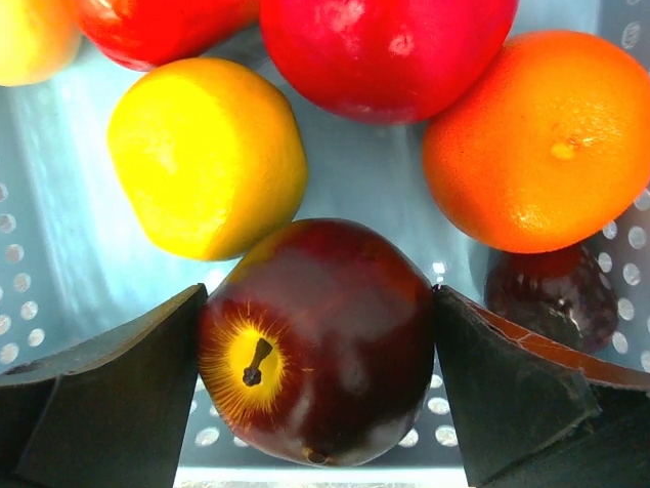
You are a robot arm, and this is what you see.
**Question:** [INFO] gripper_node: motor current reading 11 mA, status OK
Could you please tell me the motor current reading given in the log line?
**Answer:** It is 11 mA.

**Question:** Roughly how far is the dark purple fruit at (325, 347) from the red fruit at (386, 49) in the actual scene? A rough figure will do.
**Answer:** Roughly 3 inches.

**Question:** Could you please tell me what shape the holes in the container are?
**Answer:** The holes are round.

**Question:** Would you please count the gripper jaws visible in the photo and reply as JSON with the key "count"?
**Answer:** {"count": 2}

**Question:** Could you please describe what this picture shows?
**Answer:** A gripper is holding a dark, shiny fruit with a yellow patch around its stem, above a grey container with red, orange and yellow fruit in it.

